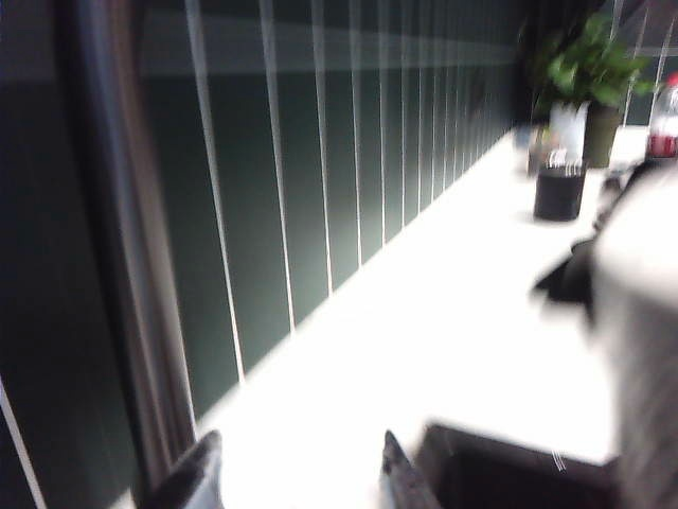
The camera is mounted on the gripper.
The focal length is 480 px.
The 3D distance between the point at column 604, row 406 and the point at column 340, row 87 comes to 38.2 cm.
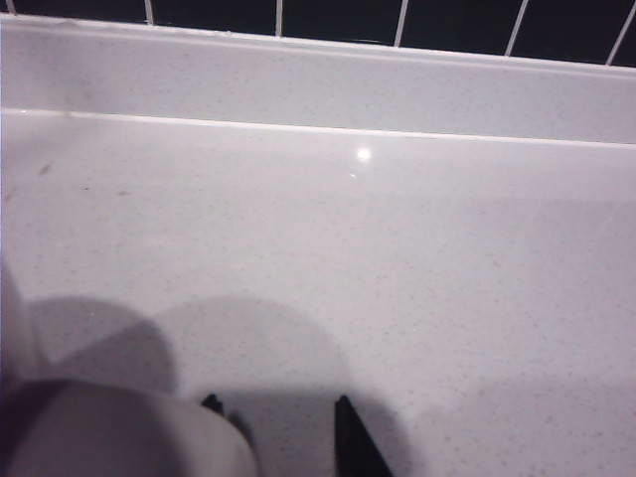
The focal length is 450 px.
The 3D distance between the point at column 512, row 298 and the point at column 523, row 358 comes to 3.4 cm.
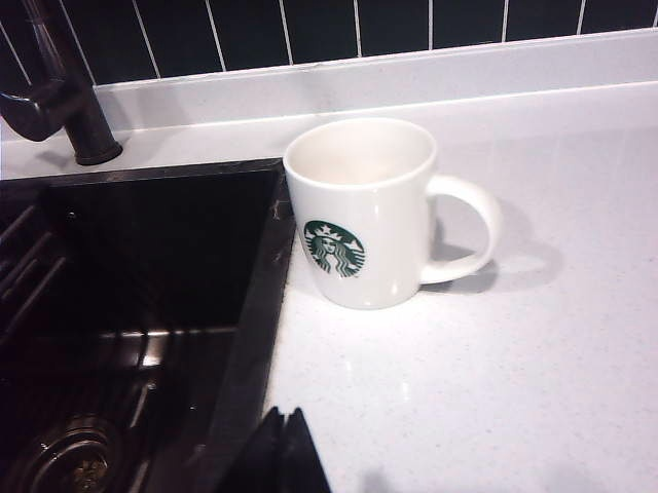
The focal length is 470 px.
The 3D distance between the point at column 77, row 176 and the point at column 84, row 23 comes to 17.7 cm.
